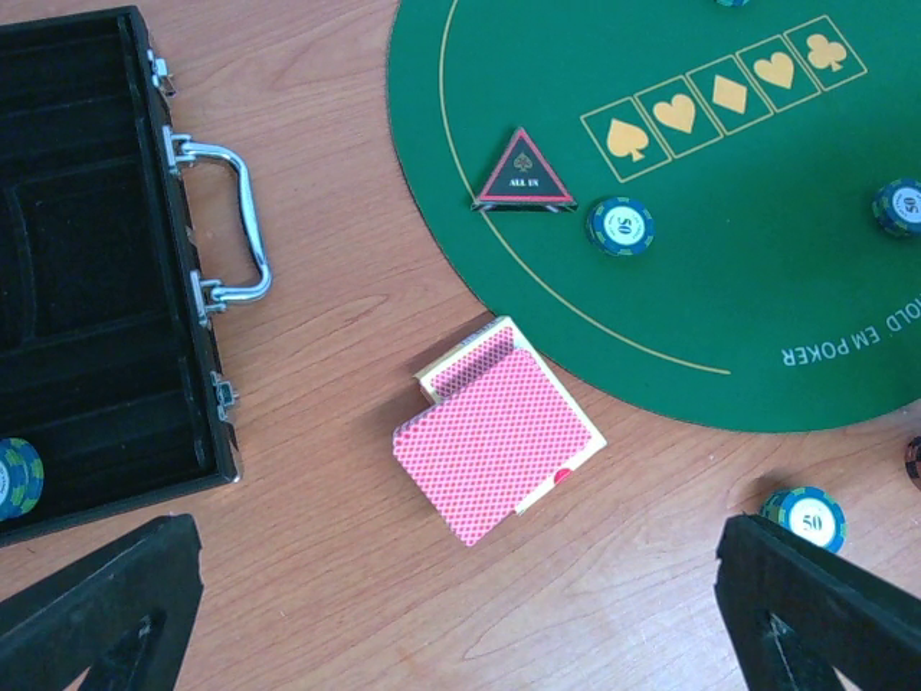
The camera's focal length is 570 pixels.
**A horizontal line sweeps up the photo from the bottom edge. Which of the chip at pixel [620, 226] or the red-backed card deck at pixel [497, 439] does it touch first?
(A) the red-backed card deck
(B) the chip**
A

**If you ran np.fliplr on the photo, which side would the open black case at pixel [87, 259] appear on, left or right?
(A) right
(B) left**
A

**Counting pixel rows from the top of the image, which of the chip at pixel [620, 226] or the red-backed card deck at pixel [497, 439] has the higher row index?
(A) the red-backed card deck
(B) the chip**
A

